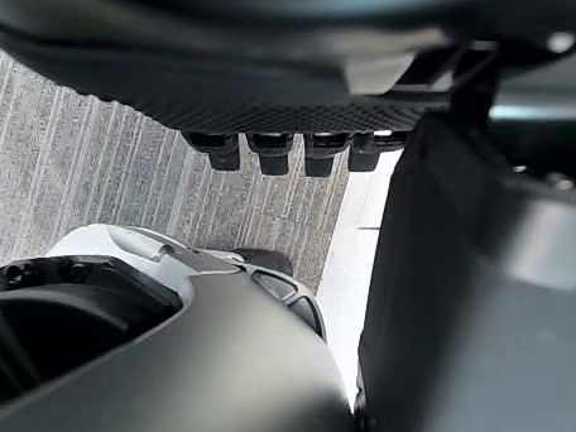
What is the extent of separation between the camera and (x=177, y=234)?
592 mm

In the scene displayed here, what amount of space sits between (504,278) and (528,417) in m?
0.024

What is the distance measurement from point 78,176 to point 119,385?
1.886ft

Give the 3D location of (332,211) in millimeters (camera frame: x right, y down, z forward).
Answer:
(78, -8, 658)

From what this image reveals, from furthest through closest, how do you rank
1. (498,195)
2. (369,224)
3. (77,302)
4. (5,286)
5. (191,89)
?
(369,224) → (5,286) → (77,302) → (191,89) → (498,195)

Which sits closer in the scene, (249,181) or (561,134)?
(561,134)

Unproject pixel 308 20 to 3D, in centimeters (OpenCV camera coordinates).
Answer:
(0.3, -2.5, 4.9)

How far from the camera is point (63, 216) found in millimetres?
551

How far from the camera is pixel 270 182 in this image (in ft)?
2.063

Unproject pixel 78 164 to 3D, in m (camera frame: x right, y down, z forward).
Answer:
(-0.304, -0.074, 0.556)

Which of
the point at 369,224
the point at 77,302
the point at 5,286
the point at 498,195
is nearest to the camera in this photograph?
the point at 498,195

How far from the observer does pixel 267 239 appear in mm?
629

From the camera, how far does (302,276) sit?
0.646m

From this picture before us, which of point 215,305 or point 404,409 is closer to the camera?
point 404,409

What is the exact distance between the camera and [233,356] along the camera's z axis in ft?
0.284

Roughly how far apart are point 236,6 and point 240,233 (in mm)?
577

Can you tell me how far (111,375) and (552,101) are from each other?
0.076 metres

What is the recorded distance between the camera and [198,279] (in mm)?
117

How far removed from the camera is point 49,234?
0.547 metres

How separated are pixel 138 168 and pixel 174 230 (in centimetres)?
10.7

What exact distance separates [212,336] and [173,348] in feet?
0.043

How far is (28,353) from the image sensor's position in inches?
2.87

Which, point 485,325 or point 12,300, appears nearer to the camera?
point 485,325
